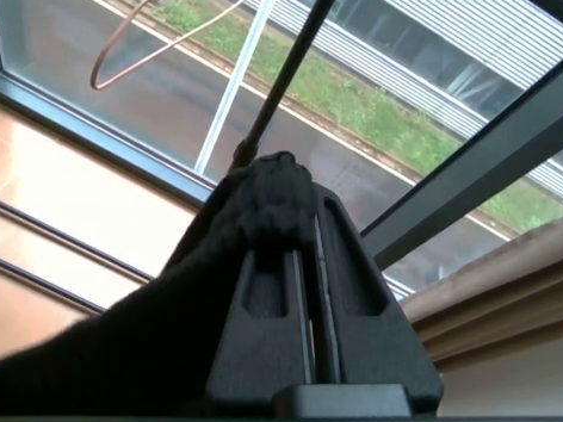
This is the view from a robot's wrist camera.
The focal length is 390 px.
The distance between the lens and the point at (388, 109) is 105.0 centimetres.
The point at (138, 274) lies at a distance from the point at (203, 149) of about 50.0 centimetres.
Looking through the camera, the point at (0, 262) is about 108.6 centimetres away.
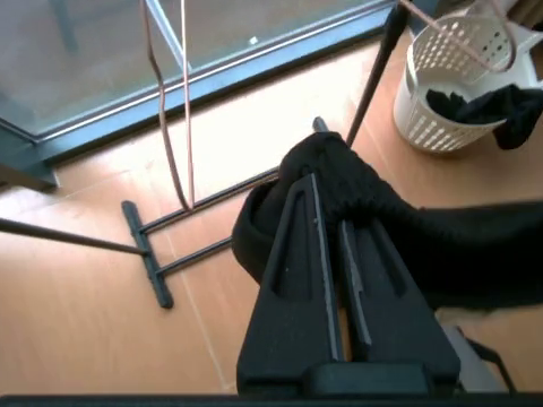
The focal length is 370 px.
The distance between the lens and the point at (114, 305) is 128.0 centimetres.
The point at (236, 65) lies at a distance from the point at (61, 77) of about 58.3 centimetres.
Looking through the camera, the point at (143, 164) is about 137.8 centimetres away.
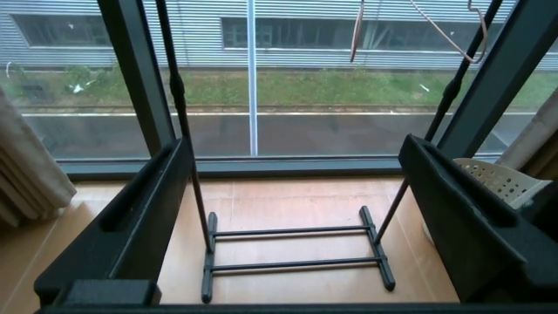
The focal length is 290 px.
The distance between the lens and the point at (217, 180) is 51.3 centimetres.
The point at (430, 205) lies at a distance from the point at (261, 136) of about 42.4 centimetres.
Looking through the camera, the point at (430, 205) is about 13.6 centimetres away.
